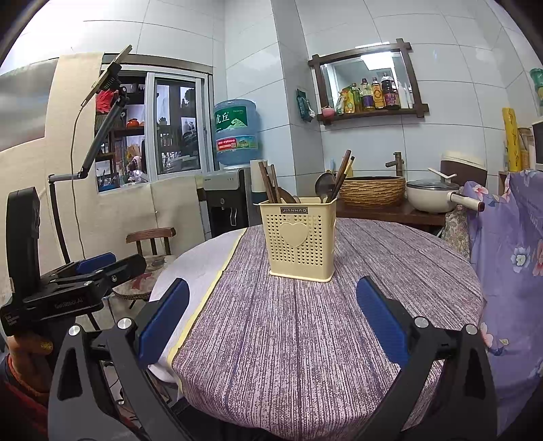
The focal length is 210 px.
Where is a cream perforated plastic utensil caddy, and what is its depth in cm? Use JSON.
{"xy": [298, 231], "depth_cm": 37.7}
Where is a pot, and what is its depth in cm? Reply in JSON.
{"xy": [427, 195], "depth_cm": 69.0}
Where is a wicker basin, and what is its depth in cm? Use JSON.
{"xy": [368, 190], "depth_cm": 88.6}
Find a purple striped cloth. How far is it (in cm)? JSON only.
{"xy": [287, 357], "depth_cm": 21.4}
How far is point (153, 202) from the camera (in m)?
0.99
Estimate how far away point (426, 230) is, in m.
0.74
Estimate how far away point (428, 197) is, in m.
0.69
